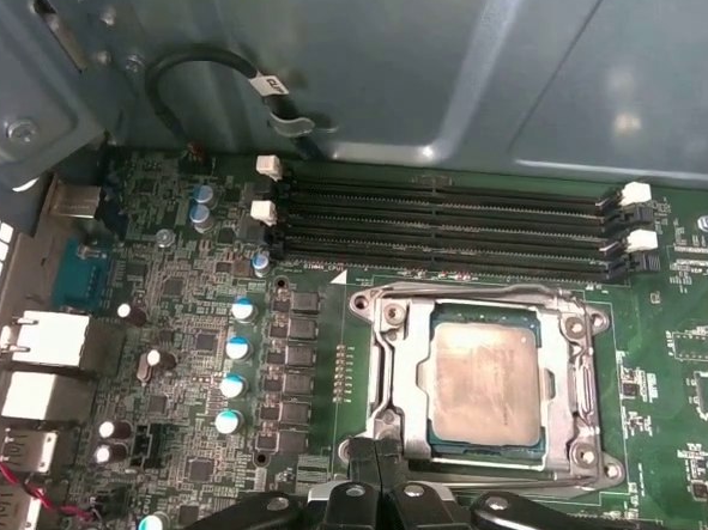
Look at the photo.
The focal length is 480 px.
greater camera distance (the point at x=227, y=227, the point at x=543, y=499):
point at x=227, y=227
the point at x=479, y=506-to-cpu cover located at x=409, y=393 depth gap (centimetres):
6.7
the case wall located at x=442, y=68 distance from lens (centimetres):
16.0
the point at x=90, y=221 distance from lens (centimetres):
17.3
camera depth of the point at x=168, y=339 (centimetres):
17.9
depth reading for the point at x=348, y=38 (centimetres):
15.1
the point at x=453, y=513 distance from lens (centimetres):
10.0
